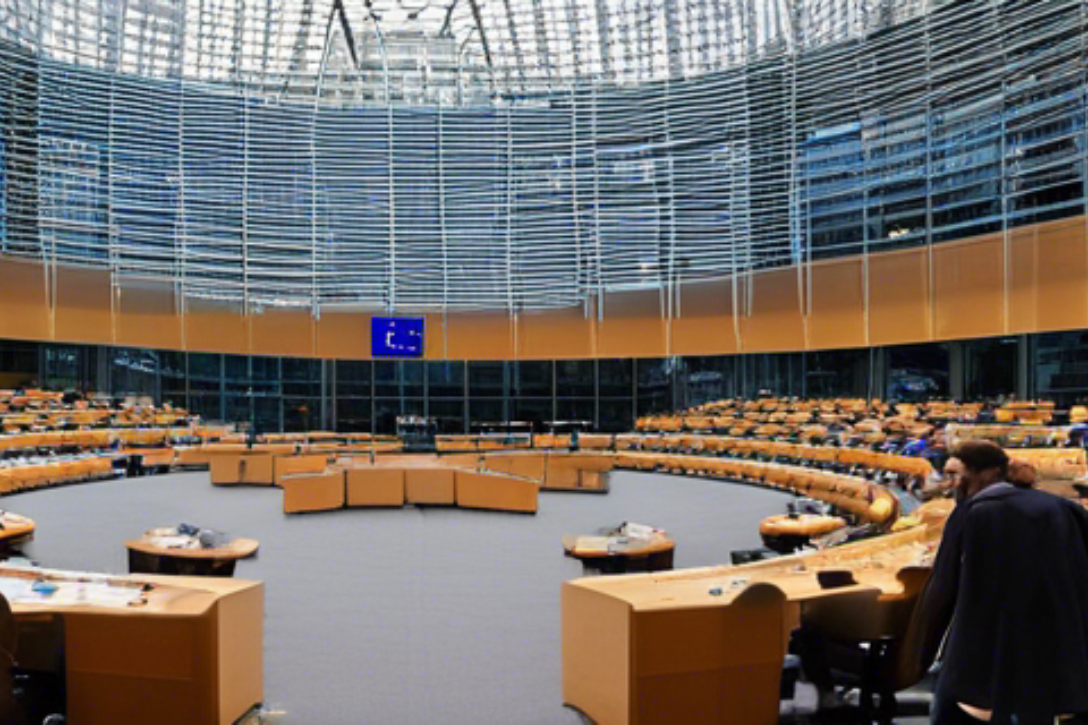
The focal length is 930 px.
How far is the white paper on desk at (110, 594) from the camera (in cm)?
454.1
